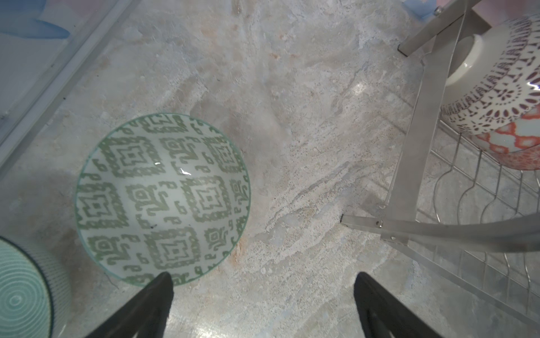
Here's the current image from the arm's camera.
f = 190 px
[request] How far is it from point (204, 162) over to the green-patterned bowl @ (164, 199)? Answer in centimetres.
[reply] roughly 5.4 cm
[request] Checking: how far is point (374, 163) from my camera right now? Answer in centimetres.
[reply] The camera is 25.2 cm from point (374, 163).
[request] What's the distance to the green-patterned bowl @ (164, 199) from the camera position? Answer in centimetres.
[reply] Looks like 18.9 cm.
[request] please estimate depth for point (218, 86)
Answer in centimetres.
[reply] The depth is 21.6 cm.
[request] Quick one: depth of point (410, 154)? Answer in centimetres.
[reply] Depth: 19.9 cm.
